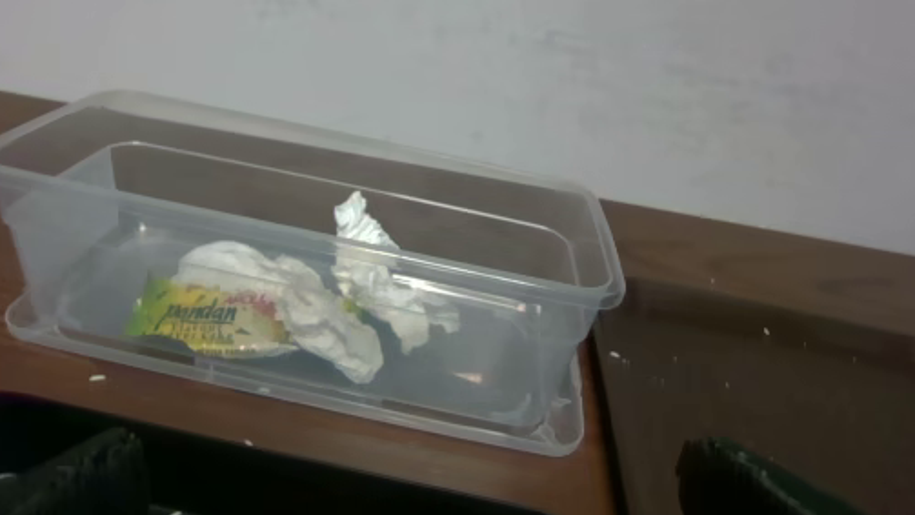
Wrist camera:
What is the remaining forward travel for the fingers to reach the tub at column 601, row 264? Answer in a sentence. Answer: The approach-axis offset between the TCP and the tub at column 601, row 264 is 195 millimeters.
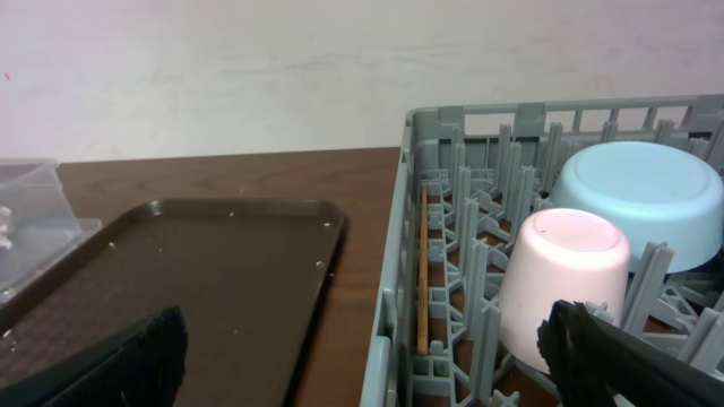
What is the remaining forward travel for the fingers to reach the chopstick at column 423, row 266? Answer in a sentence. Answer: The approach-axis offset between the TCP and the chopstick at column 423, row 266 is 207 millimeters.
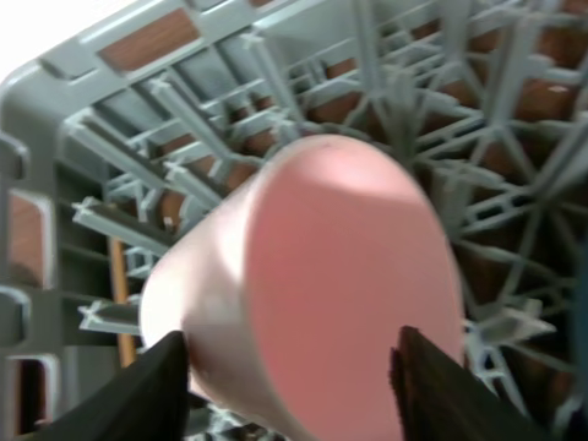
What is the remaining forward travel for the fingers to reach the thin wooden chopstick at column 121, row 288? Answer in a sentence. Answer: The approach-axis offset between the TCP and the thin wooden chopstick at column 121, row 288 is 143 millimeters.
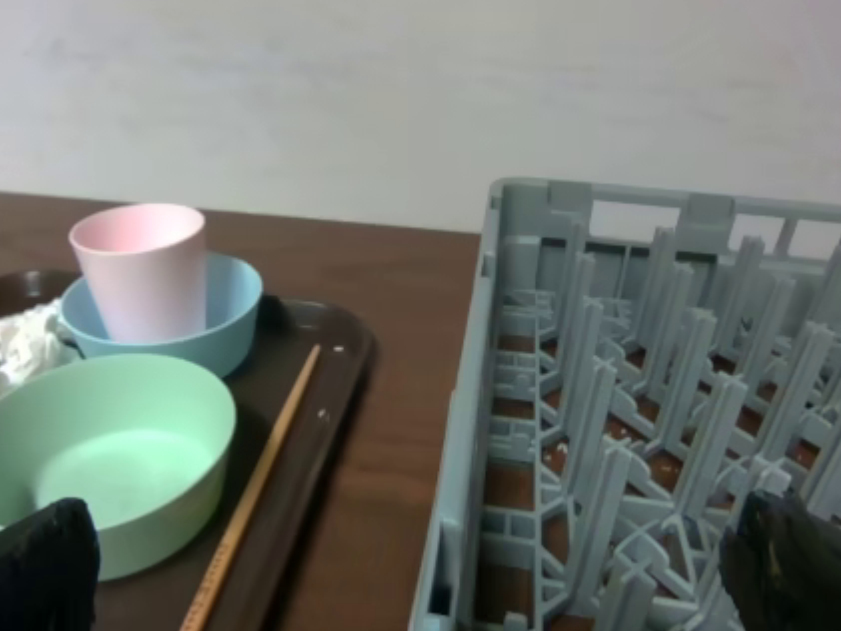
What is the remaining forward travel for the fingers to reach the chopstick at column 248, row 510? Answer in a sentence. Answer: The approach-axis offset between the TCP and the chopstick at column 248, row 510 is 168 millimeters.
